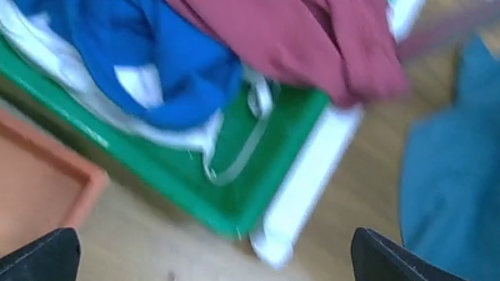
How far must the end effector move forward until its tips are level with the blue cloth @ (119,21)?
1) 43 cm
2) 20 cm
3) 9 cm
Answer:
2
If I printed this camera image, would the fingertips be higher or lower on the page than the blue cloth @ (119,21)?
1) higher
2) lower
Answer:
2
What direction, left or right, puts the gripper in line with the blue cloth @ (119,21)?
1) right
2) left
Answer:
2
